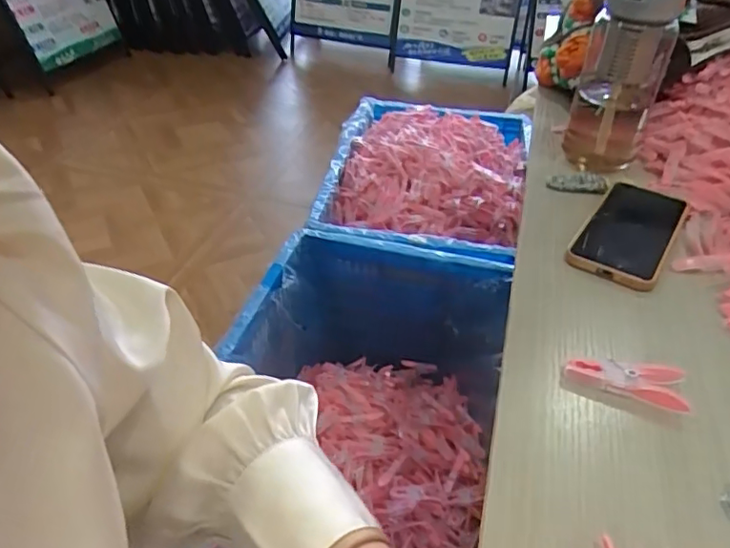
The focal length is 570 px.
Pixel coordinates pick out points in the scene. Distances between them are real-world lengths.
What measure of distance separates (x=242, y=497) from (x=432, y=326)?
794mm

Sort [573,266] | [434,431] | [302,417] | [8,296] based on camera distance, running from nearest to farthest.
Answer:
[8,296] → [302,417] → [573,266] → [434,431]

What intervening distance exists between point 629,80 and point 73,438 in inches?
22.59

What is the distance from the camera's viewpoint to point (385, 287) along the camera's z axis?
43.33 inches

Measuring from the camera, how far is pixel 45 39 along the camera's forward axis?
241.7 centimetres

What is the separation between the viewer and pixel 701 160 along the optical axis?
24.10 inches

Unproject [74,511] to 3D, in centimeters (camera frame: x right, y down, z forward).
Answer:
(-11.8, 9.7, 23.2)

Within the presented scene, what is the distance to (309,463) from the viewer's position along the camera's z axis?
1.033ft

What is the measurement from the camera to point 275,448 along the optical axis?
0.319 meters

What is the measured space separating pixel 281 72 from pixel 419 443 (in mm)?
2289

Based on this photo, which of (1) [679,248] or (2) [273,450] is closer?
(2) [273,450]

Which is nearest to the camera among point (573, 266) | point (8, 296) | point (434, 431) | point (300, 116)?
point (8, 296)

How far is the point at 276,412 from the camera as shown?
33.9 centimetres

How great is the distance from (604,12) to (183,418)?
0.540 metres

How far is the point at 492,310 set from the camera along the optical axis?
3.309 ft

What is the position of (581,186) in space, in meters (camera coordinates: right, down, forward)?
(0.226, -0.091, 0.595)

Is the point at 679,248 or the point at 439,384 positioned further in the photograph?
the point at 439,384

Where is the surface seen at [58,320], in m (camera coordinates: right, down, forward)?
(-0.128, 0.019, 0.239)

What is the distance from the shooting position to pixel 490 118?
1500 millimetres

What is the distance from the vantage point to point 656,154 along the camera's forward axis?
2.131 feet

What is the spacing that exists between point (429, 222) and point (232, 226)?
2.521 ft

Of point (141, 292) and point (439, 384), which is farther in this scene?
point (439, 384)

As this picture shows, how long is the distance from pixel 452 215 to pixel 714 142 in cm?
60.6
